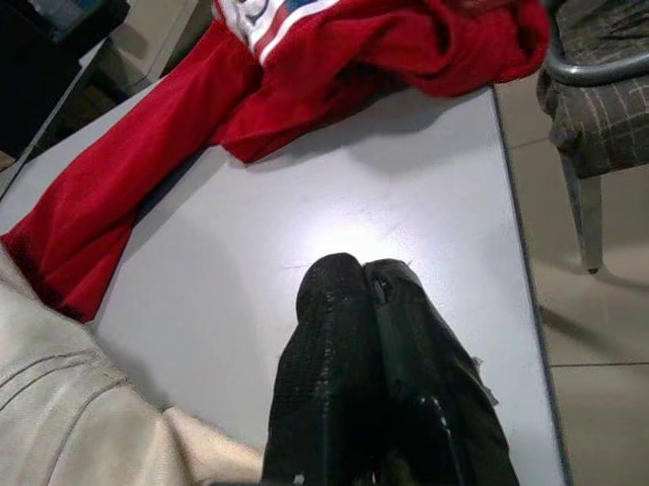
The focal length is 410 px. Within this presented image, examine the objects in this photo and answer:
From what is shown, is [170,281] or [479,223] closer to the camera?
[479,223]

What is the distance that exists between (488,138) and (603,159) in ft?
1.563

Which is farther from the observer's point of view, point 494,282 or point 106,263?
point 106,263

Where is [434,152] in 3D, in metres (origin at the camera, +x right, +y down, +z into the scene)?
(0.050, -0.043, 0.194)

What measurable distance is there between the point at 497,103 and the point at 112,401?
0.213 meters

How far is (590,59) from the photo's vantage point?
0.549m

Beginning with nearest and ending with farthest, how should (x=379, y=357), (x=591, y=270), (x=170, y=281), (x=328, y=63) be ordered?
(x=379, y=357) → (x=328, y=63) → (x=170, y=281) → (x=591, y=270)

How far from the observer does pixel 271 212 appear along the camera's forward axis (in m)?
0.241

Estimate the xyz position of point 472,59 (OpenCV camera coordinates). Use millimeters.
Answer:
(62, -80, 177)

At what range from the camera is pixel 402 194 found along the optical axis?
19.2 centimetres

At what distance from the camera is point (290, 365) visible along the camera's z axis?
0.065 meters

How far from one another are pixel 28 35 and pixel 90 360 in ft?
3.062

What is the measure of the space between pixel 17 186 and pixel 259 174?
2.006 feet

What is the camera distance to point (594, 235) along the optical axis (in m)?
0.721

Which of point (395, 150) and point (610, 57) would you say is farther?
point (610, 57)

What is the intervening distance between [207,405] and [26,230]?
249 mm

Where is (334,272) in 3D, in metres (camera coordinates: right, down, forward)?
(0.001, 0.006, 0.080)

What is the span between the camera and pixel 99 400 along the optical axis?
0.163 metres

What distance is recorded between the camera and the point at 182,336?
0.226 m

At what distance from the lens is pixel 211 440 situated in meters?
0.164

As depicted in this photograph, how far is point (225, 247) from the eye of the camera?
24.9 cm

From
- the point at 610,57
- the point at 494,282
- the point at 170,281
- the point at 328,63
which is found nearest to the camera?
the point at 494,282

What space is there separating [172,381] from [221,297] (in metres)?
0.049
